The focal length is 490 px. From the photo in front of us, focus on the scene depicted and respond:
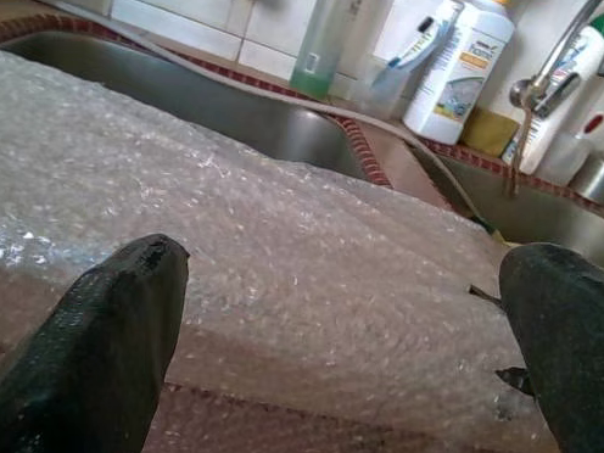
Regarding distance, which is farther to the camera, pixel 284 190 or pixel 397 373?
pixel 284 190

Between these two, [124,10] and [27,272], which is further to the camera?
[124,10]

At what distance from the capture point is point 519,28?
75.6 centimetres

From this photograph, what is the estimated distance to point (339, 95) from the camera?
2.593 feet

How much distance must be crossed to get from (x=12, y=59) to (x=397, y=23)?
0.57m

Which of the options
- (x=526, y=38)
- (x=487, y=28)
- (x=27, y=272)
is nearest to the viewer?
(x=27, y=272)

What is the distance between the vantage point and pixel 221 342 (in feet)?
0.81

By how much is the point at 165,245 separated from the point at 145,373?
0.088 ft

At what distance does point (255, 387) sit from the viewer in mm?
259

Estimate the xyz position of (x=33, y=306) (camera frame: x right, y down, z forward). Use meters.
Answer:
(-0.130, 0.039, 0.232)

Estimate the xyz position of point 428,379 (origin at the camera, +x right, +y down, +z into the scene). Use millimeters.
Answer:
(69, 83, 265)

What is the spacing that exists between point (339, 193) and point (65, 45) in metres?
0.46

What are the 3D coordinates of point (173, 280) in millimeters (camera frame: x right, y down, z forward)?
(-25, 10, 94)

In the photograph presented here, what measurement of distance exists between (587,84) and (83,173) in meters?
0.75

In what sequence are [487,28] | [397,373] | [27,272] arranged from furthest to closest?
[487,28]
[397,373]
[27,272]

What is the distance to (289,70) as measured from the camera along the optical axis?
76.7 cm

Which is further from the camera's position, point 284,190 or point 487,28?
point 487,28

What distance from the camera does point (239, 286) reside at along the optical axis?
253 millimetres

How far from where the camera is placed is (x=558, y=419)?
8.6 centimetres

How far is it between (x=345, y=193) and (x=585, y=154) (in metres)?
0.59

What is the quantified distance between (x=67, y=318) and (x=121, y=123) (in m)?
0.29

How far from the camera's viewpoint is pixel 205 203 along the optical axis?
0.28 m

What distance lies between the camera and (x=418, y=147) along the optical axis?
2.324 feet
